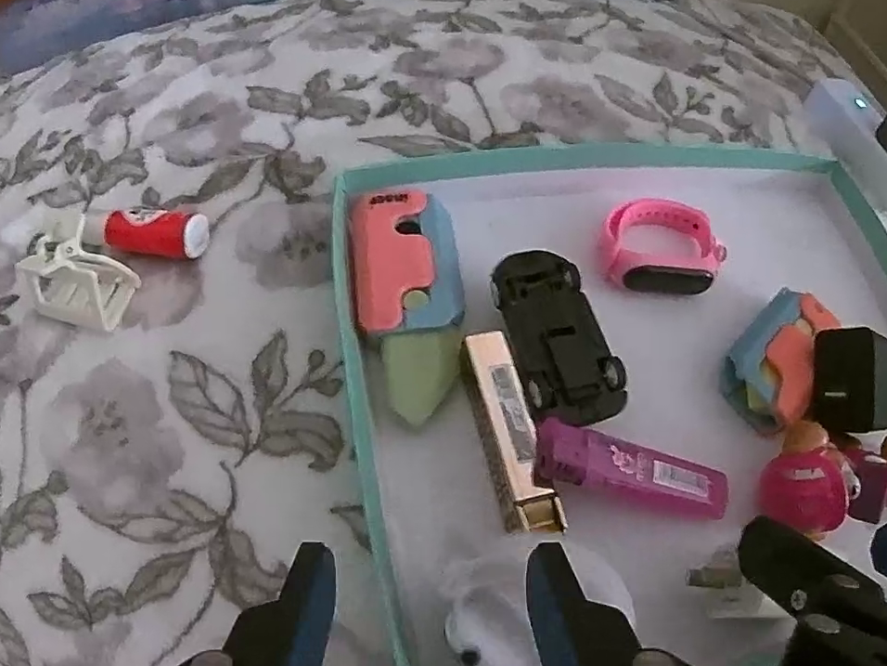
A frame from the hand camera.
[request] What's the z-distance of the white hair clip from the camera, in inches?
[reply] 8.4 in.
[request] I need to know which of the red-and-white tube at (x=153, y=232) and the magenta tube at (x=629, y=469) is farther from the camera.
[reply] The red-and-white tube.
[request] What's the z-distance of the gold case from the camera, in inches?
[reply] 7.6 in.
[request] Where along the depth axis is the black toy car, counting from the camera, in inches?
[reply] 8.1 in.
[request] How wide is the magenta tube at (x=629, y=469) where the fingers would close on it, in inches?
[reply] 0.8 in.
